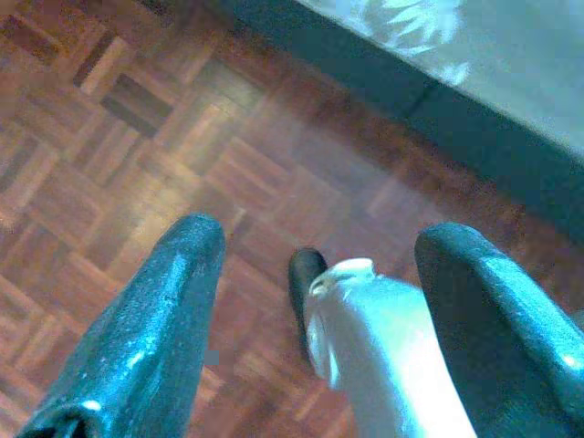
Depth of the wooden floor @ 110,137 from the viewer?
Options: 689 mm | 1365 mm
689 mm
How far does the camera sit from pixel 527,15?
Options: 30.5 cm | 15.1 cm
30.5 cm
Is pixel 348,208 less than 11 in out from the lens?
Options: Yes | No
No
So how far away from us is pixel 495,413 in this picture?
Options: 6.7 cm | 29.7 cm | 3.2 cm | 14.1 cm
6.7 cm
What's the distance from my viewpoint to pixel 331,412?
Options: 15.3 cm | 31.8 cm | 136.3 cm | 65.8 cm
65.8 cm
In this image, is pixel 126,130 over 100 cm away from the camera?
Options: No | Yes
No
